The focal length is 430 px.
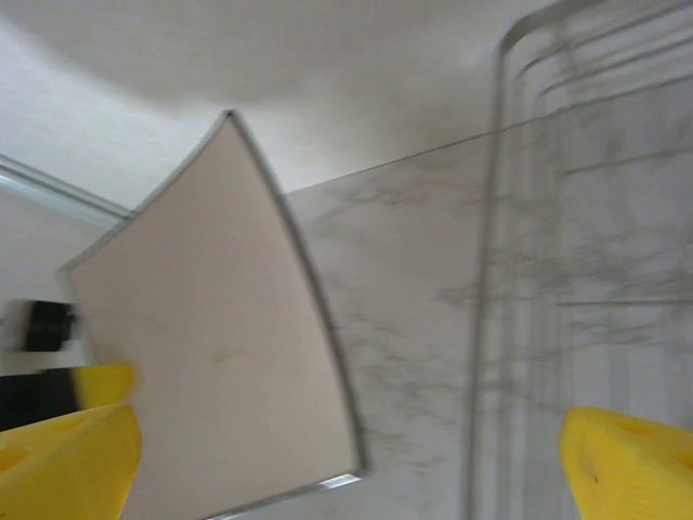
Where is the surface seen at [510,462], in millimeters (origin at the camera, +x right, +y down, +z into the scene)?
(122, 147, 314)

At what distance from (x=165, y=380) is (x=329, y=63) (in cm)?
28.6

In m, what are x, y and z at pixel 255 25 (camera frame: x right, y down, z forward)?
(-0.072, -0.189, 0.335)

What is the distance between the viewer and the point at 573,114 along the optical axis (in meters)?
0.37

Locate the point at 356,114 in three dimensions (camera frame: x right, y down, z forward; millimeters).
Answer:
(11, -150, 427)

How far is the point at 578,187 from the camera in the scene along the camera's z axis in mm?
350

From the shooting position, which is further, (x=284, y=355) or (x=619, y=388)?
(x=619, y=388)

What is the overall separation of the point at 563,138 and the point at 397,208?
0.567 feet

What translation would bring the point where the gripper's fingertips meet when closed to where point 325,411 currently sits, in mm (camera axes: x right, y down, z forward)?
(-11, 39, 122)

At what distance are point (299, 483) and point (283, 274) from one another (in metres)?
0.11

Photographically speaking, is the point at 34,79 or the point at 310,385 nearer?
the point at 310,385

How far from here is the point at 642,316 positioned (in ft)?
0.96

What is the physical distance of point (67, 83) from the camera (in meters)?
0.44

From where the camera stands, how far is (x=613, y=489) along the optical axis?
7.6 centimetres

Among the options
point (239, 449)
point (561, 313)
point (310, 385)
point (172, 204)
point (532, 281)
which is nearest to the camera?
point (310, 385)

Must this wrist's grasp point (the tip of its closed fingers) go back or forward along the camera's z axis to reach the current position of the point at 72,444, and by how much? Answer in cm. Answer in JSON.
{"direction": "back", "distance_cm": 2.0}

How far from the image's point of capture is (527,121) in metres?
0.40

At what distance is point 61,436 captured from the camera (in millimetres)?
75

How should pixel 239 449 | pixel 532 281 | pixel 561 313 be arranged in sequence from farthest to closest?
pixel 532 281 > pixel 561 313 > pixel 239 449

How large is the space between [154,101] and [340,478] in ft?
1.37

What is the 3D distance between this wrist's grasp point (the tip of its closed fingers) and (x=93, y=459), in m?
0.05

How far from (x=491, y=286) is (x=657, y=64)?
0.21 m

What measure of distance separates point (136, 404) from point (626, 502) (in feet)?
1.02

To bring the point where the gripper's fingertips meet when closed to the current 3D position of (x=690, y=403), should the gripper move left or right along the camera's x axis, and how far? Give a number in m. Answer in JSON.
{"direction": "right", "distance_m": 0.213}

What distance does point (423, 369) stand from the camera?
0.38m

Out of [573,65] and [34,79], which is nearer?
[573,65]

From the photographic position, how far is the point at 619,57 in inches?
12.46
